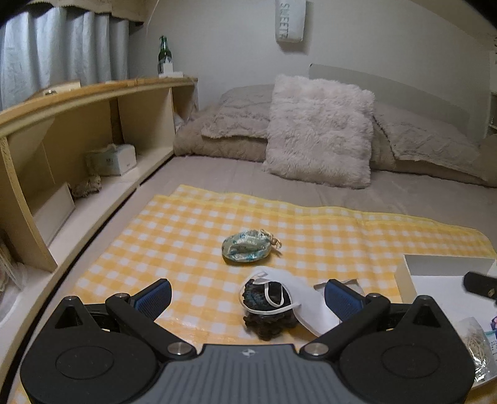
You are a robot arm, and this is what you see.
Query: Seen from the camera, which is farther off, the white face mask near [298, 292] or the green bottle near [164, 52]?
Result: the green bottle
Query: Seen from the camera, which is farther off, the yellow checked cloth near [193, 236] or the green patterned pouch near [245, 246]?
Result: the yellow checked cloth
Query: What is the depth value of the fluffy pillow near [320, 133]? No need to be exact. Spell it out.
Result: sixty-four centimetres
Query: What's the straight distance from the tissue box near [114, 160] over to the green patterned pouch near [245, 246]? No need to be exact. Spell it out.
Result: fifty-one centimetres
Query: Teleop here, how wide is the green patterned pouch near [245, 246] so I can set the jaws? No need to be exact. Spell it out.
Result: six centimetres
